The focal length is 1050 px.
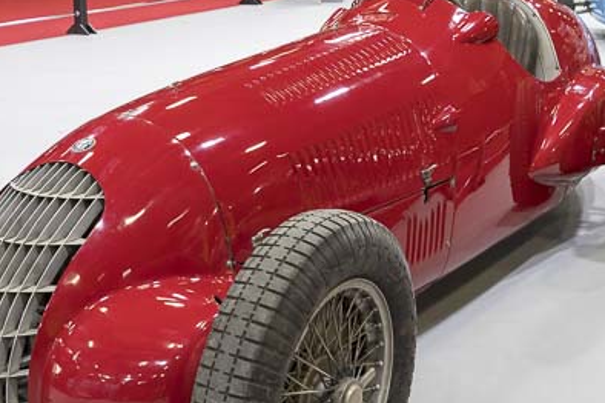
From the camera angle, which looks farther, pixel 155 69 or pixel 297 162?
pixel 155 69

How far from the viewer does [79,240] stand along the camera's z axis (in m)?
2.67

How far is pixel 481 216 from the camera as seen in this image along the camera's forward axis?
13.0 feet

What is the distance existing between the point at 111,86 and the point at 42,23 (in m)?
4.61

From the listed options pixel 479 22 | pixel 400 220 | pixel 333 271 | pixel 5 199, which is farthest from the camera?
pixel 479 22

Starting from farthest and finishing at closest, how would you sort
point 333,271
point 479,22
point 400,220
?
point 479,22
point 400,220
point 333,271

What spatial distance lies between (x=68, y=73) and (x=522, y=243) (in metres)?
5.45

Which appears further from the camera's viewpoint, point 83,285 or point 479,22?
point 479,22

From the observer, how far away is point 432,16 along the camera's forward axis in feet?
13.3

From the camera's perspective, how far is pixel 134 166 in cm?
284

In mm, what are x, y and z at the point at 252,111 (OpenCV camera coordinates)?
(-150, -270, 3170)

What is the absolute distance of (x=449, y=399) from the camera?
3.41 meters

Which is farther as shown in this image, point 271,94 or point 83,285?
point 271,94

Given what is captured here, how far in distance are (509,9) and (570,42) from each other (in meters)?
0.35

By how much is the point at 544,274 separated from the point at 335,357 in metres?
2.10

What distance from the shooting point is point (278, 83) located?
337 centimetres

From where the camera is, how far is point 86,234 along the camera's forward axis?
269 cm

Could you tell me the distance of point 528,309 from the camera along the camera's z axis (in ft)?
13.4

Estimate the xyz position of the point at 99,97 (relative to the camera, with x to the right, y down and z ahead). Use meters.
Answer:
(-1.56, -0.79, 8.09)

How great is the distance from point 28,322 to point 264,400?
70cm

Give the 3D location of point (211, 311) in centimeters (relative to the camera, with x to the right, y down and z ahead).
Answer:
(-22, 27, 256)

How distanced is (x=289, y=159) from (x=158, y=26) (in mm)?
9386

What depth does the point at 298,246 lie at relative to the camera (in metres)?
2.37
